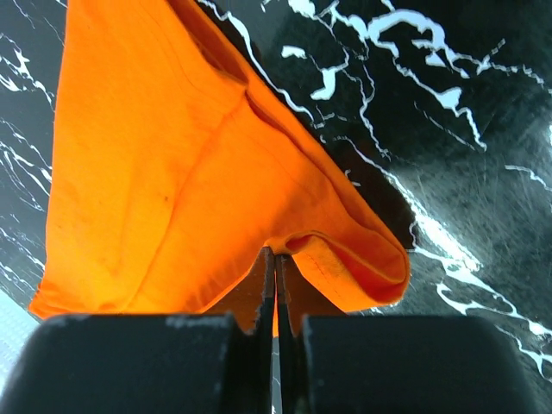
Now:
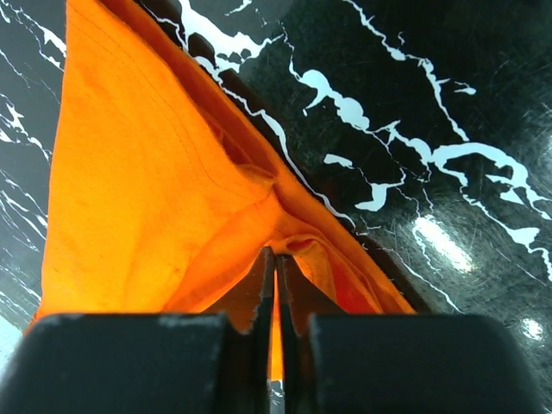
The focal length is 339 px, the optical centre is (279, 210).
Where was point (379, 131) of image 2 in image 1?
[324, 15]
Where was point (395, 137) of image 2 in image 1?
[336, 18]
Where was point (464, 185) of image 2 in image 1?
[396, 56]
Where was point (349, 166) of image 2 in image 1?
[303, 55]
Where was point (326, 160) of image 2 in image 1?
[283, 54]
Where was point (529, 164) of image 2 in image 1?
[444, 22]
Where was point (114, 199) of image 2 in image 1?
[108, 133]
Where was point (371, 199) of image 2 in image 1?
[323, 87]
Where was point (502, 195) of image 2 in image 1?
[427, 60]
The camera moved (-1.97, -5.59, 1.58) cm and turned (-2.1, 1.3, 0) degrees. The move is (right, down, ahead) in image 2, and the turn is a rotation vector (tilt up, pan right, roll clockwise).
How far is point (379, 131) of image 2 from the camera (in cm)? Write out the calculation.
Match in image 1: (324, 15)
Lens distortion: small
Corrected for the turn = (324, 15) rotated by (2.1, -1.3, 0) degrees = (317, -1)
Disparity in y = -1 - 131 = -132 px
Pixels from centre = -1 - 210 = -211 px
Depth = (focal length * move down - pixels from centre * move ahead) / disparity = (339 * (-5.59) - (-211) * 1.58) / (-132) = (-1895.01 - (-333.38)) / (-132) = -1561.63 / (-132) = 11.8 cm
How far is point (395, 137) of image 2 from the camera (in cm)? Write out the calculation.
Match in image 1: (336, 18)
Lens distortion: small
Corrected for the turn = (336, 18) rotated by (2.1, -1.3, 0) degrees = (329, 2)
Disparity in y = 2 - 137 = -135 px
Pixels from centre = 2 - 210 = -208 px
Depth = (focal length * move down - pixels from centre * move ahead) / disparity = (339 * (-5.59) - (-208) * 1.58) / (-135) = (-1895.01 - (-328.64)) / (-135) = -1566.37 / (-135) = 11.6 cm
